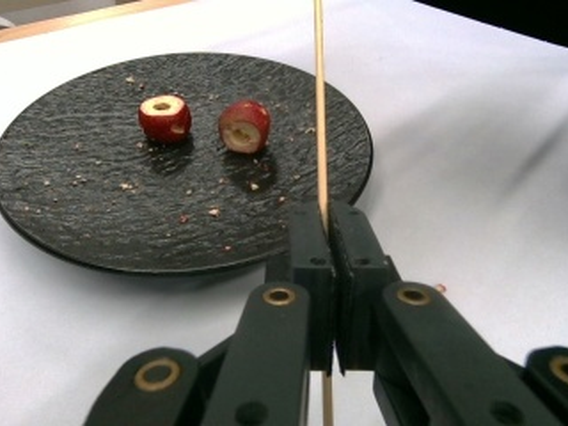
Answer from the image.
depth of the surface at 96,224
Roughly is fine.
about 18 cm
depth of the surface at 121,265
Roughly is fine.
about 16 cm
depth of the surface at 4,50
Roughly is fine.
about 33 cm
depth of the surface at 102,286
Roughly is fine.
about 17 cm
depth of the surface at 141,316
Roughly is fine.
about 17 cm
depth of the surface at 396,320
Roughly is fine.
about 6 cm
